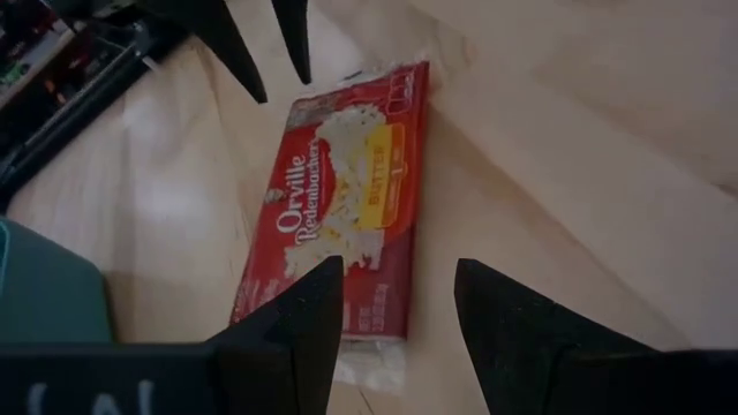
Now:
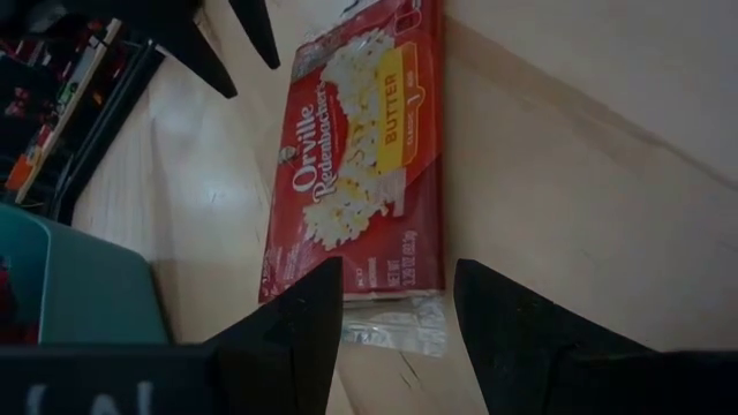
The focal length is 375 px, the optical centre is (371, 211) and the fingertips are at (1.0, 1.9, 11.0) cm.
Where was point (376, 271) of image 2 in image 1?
[349, 315]
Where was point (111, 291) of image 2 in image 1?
[65, 299]
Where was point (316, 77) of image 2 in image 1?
[311, 132]
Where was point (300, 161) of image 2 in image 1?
[286, 205]
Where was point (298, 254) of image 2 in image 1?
[275, 289]
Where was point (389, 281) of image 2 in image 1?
[360, 326]
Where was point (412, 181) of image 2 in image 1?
[388, 242]
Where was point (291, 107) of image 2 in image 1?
[283, 153]
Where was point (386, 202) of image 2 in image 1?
[364, 256]
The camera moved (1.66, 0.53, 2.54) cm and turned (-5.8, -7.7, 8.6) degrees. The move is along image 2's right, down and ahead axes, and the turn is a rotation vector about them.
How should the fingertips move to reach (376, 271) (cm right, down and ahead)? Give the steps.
Same point in image 1: (349, 315)
Lens distortion: small
Without the rotation = (349, 315) rotated by (5.8, 7.7, -8.6) degrees = (412, 274)
Disparity in x = 412 − 376 = 36 px
Pixels from centre = 412 − 371 = 41 px
Depth = (focal length × move right − pixels from centre × move ahead) / disparity = (375 × 1.66 − 41 × 2.54) / 36 = (622.5 − 104.14) / 36 = 518.36 / 36 = 14.4 cm
Right of the camera = (x − centre x) × depth / focal length = (376 − 371) × 14.4 / 375 = 0.2 cm
Down from the camera = (y − centre y) × depth / focal length = (271 − 211) × 14.4 / 375 = 2.3 cm
Offset = (right, down, depth) − fingertips = (0.2, 2.3, 14.4) − (1.0, 1.9, 11.0) = (-0.8, 0.4, 3.4) cm
Between the fingers? no
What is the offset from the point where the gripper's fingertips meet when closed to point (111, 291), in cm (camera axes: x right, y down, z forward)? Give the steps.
Same point in image 1: (65, 299)
Lens distortion: small
Without the rotation = (65, 299) rotated by (5.8, 7.7, -8.6) degrees = (158, 290)
Disparity in x = 158 − 111 = 47 px
Pixels from centre = 158 − 371 = -213 px
Depth = (focal length × move right − pixels from centre × move ahead) / disparity = (375 × 1.66 − (-213) × 2.54) / 47 = (622.5 − (-541.02)) / 47 = 1163.52 / 47 = 24.8 cm
Right of the camera ≈ -17.5 cm
Down from the camera ≈ 5.3 cm
Offset = (right, down, depth) − fingertips = (-17.5, 5.3, 24.8) − (1.0, 1.9, 11.0) = (-18.5, 3.4, 13.8) cm
Between the fingers? no
